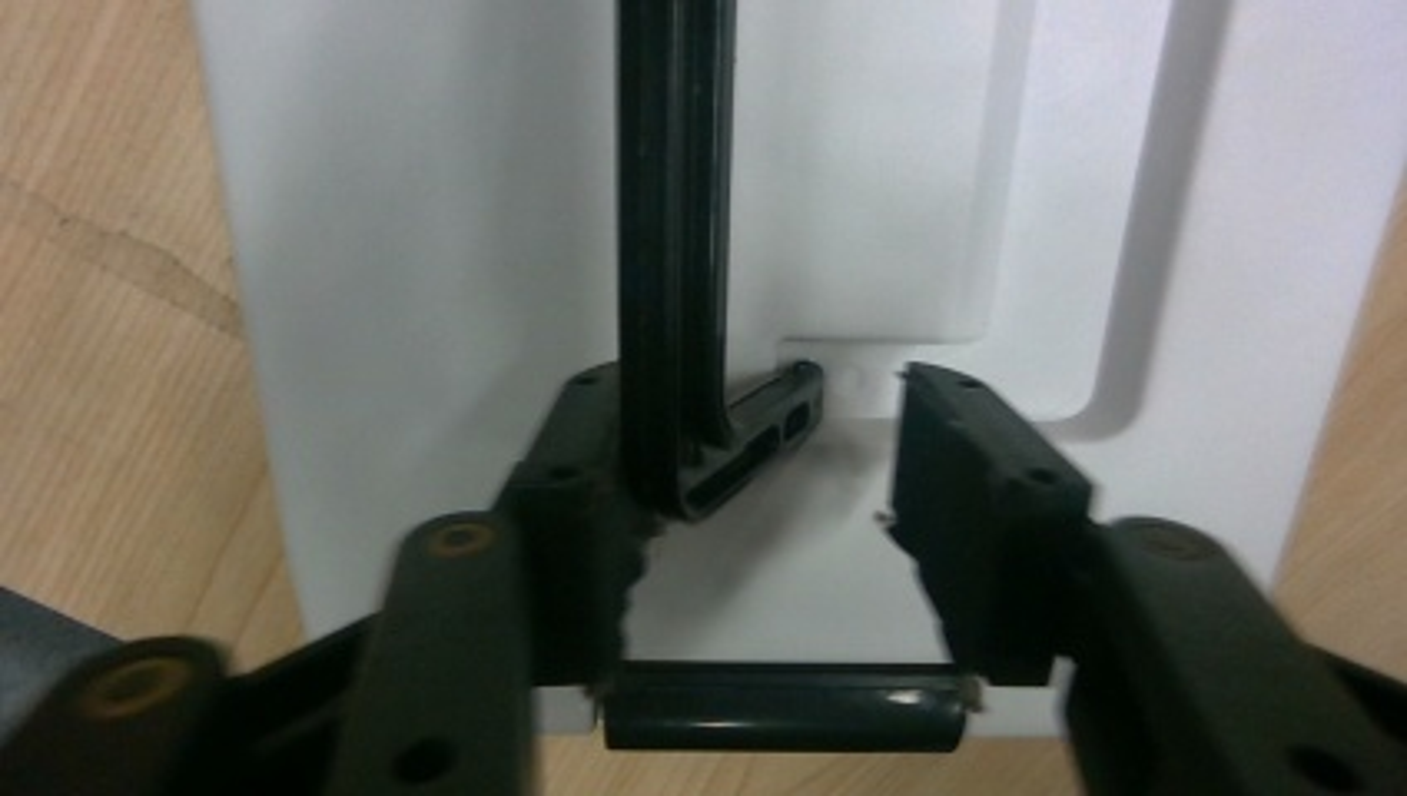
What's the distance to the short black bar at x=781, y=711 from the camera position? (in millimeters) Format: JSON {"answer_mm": 131}
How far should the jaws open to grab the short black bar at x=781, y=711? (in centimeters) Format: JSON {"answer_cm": 1.7}
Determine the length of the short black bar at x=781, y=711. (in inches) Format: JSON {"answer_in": 2.5}
